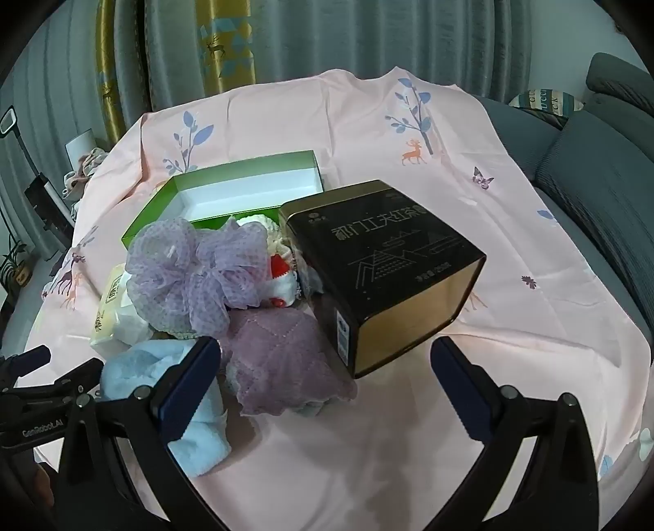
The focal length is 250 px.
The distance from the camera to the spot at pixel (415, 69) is 743 millimeters.
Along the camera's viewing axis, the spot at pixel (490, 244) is 317 millimeters out.
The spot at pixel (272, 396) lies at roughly 149 millimeters from the camera.
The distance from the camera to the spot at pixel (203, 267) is 173 millimeters.
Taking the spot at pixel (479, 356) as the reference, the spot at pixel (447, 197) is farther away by 209 millimeters.
